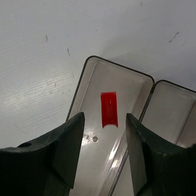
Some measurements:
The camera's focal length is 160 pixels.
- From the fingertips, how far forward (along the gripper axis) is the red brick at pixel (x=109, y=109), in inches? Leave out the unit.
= 0.6
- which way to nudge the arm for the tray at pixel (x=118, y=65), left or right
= right
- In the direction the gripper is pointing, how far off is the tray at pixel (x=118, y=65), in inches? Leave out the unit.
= 4.0
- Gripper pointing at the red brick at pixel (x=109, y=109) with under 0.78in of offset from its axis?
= Yep.
